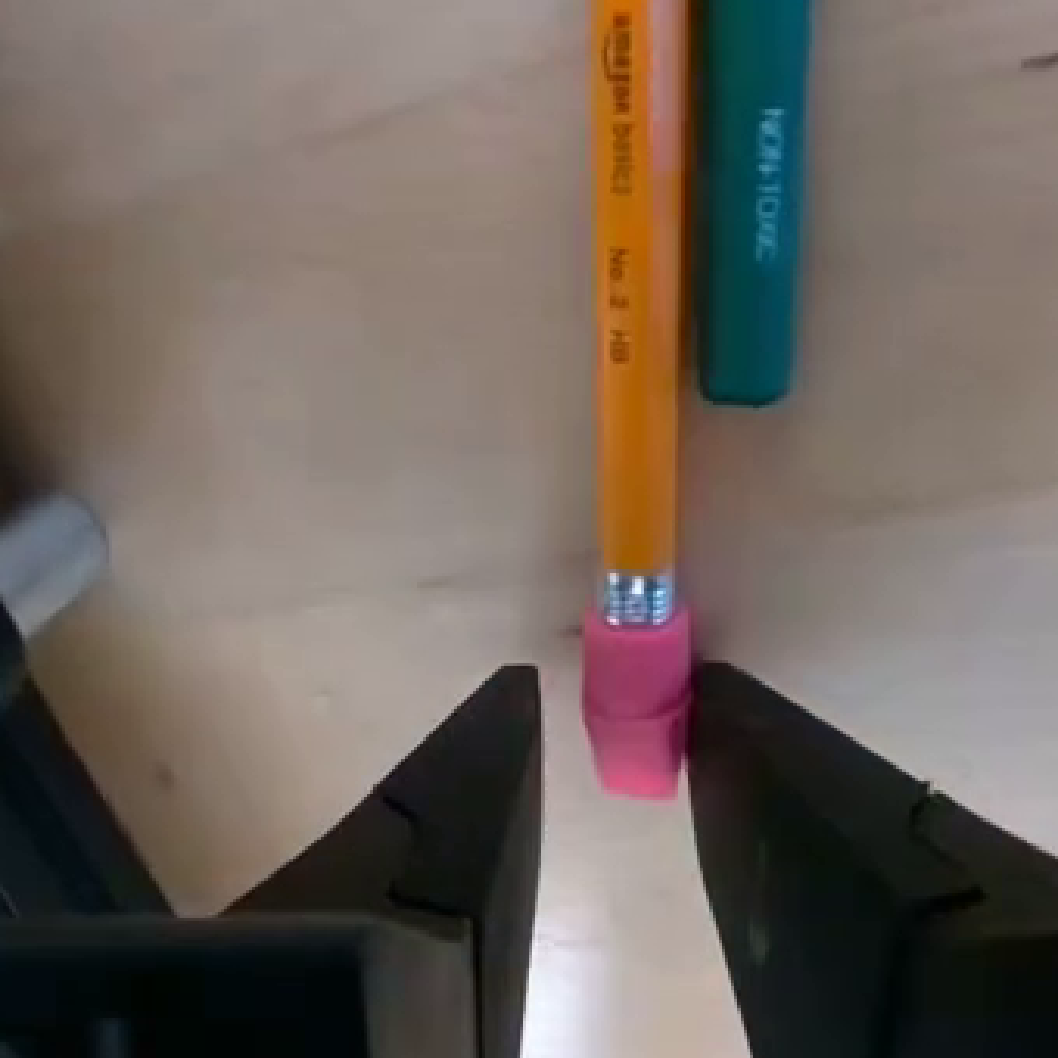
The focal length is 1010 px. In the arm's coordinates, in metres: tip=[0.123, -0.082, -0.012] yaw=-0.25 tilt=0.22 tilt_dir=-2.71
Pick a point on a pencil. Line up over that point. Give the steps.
Pencil: at (639, 623)
Where the gripper would land: (605, 717)
Error right in the image ≈ 0.004 m
Error up in the image ≈ 0.014 m
Image right, in the arm's axes = (cos(yaw), sin(yaw)) = (cos(-0.25), sin(-0.25)) = (0.969, -0.247)
Image up, in the arm's axes = (-sin(yaw), cos(yaw)) = (0.247, 0.969)
Move = error right * image right + error up * image up = 0.004 * (0.969, -0.247) + 0.014 * (0.247, 0.969) = (0.007, 0.013) m
New position = tip + move = (0.123, -0.082) + (0.007, 0.013) = (0.130, -0.069) m
Length of the move = sqrt(0.007^2 + 0.013^2) = 0.015 m
Lined up before the move (within 0.02 m)? 0.015 < 0.02, so yes
